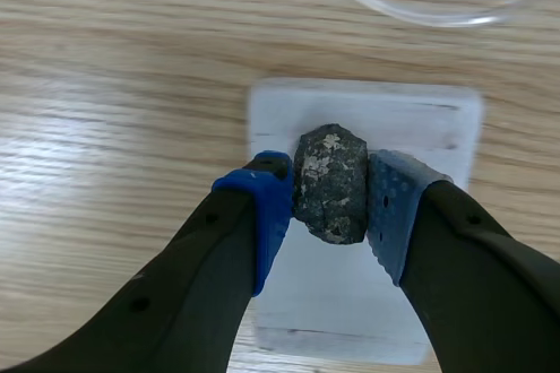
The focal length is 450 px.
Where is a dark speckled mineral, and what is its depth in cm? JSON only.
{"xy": [330, 157], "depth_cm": 12.7}
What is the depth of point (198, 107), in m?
0.13
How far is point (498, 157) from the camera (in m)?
0.13
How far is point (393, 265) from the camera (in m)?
0.12
